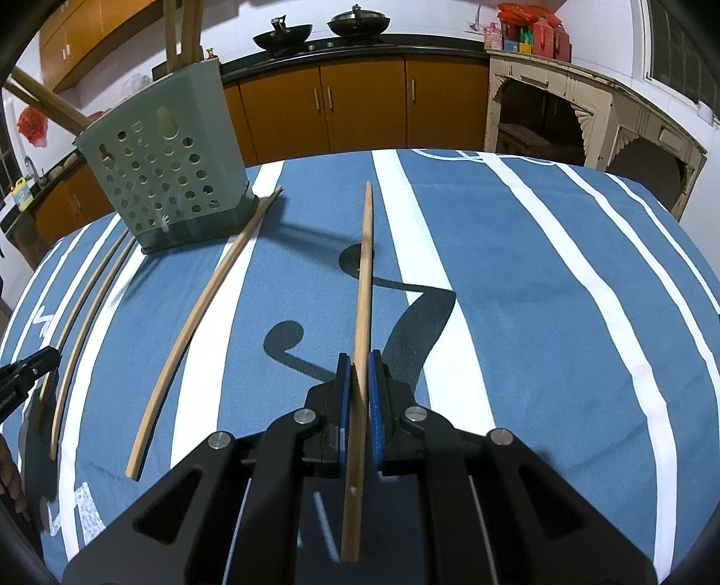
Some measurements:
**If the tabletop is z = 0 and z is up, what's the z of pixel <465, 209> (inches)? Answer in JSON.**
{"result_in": 0.0}

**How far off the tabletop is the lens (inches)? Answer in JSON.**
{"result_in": 4.9}

